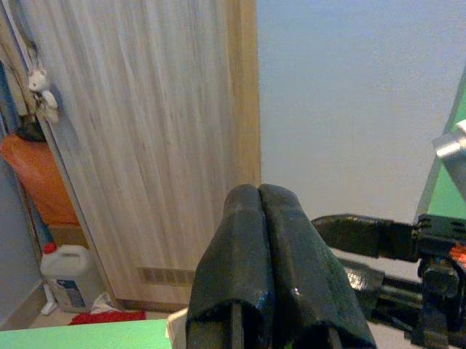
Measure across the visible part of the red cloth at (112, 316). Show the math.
Actual span: about 25.4 cm
Edges: (72, 319), (145, 314)
Span in the image = sqrt((145 - 72)^2 + (319 - 314)^2) = 73 px
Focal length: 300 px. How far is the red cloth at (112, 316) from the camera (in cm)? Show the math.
Distance = focal length * actual span / span in the image = 300 * 25.4 / 73 = 104.4 cm
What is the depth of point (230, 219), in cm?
7.6
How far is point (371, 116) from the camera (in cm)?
45.8
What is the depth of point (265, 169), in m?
0.530
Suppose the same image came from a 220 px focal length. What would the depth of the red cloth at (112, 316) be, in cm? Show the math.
Distance = focal length * actual span / span in the image = 220 * 25.4 / 73 = 76.5 cm
